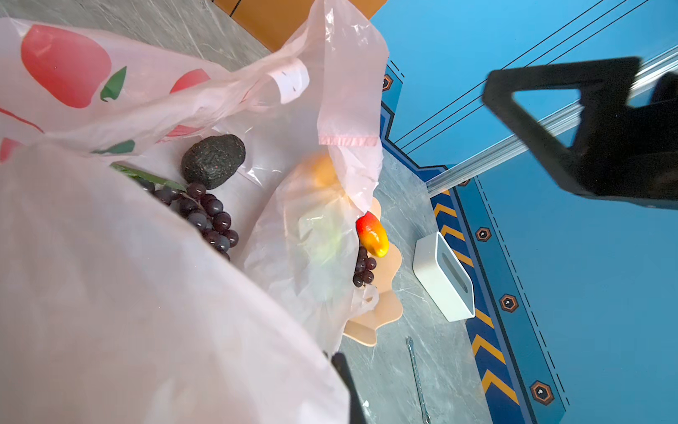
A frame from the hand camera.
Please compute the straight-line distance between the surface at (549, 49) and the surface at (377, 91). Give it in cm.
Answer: 66.5 cm
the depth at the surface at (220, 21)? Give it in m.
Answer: 0.482 m
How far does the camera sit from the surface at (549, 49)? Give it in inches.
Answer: 26.0 in
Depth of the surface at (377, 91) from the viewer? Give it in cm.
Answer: 24.8 cm
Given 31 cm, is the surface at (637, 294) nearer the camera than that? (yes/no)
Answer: No
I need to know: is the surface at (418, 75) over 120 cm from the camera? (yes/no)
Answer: No
